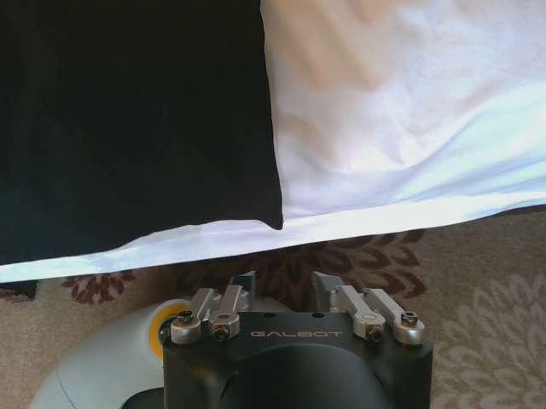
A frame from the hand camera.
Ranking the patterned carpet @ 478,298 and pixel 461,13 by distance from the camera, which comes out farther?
patterned carpet @ 478,298
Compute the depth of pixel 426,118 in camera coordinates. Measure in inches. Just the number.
8.5
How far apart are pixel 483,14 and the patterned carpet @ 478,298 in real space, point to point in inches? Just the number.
23.3
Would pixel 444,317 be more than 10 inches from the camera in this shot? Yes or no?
Yes
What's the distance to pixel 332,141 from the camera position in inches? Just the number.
9.3
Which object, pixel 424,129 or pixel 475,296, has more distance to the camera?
pixel 475,296
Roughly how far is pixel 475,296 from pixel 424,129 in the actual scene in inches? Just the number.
21.4
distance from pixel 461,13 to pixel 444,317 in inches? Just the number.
23.6
